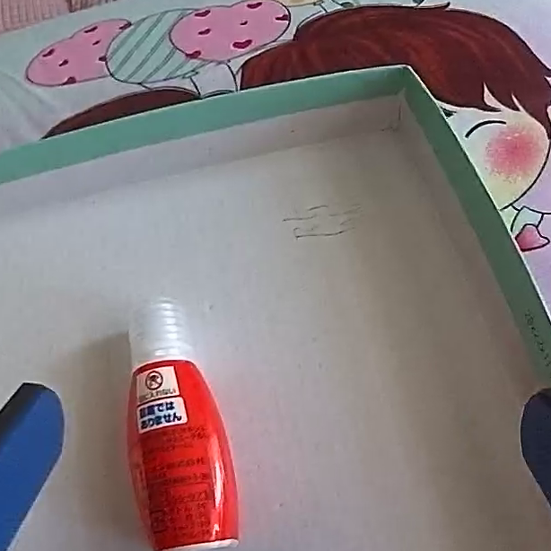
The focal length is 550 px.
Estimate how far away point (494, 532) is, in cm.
12.8
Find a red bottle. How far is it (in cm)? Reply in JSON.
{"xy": [179, 459], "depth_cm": 13.1}
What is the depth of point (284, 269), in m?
0.183
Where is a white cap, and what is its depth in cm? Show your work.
Pixel: (160, 325)
Opposite edges: (129, 335), (187, 328)
Size in pixels = √((187 - 129)² + (335 - 328)²) = 58 px
Actual size ≈ 1.8 cm
Depth = focal length × actual size / size in pixels = 550 × 1.8 / 58 = 17.1 cm
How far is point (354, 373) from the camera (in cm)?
16.0
